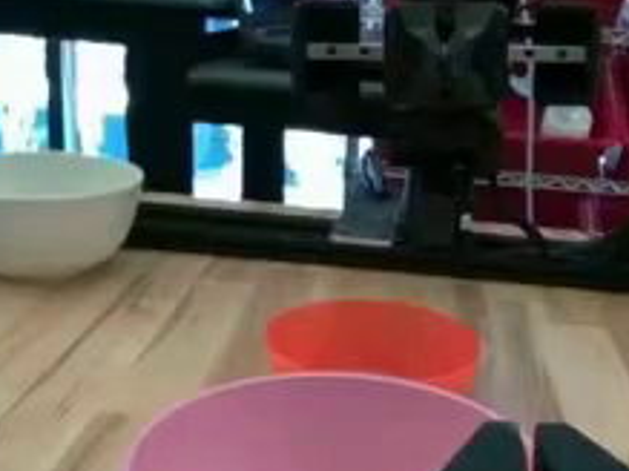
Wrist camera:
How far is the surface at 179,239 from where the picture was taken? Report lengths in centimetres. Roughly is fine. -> 83 cm
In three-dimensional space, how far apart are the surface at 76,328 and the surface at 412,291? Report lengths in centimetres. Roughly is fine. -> 26 cm
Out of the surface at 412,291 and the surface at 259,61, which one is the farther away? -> The surface at 259,61
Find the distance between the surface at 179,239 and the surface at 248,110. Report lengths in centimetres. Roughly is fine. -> 37 cm
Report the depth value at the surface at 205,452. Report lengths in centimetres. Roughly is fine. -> 38 cm
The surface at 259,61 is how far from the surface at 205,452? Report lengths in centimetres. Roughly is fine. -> 86 cm
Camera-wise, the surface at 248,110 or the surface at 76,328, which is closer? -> The surface at 76,328
